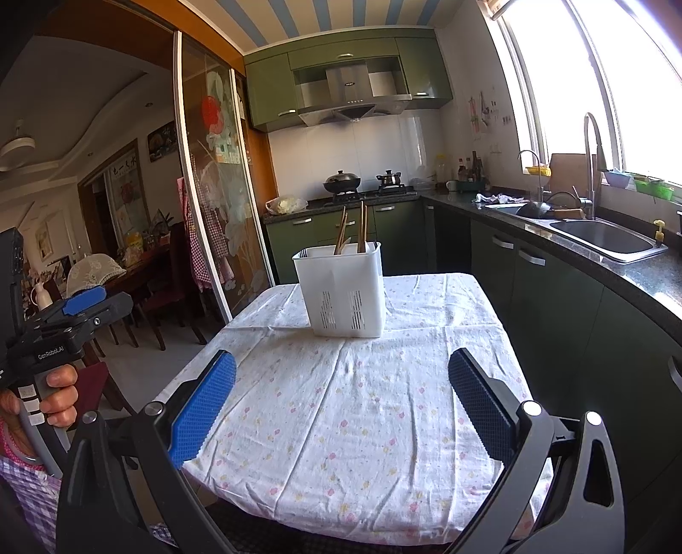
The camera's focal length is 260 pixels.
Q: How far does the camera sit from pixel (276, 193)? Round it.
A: Approximately 245 cm.
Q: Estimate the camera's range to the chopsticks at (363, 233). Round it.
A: Its depth is about 44 cm.
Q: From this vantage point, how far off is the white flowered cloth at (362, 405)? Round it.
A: That's 32 cm.
